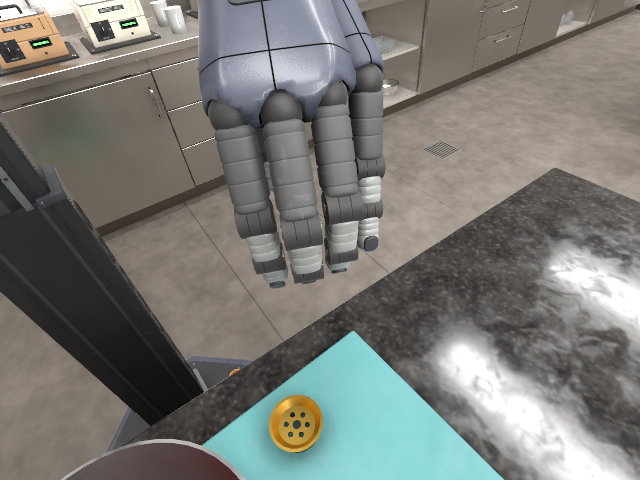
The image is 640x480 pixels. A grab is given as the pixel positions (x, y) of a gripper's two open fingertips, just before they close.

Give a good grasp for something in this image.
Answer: [[263, 444], [331, 412]]

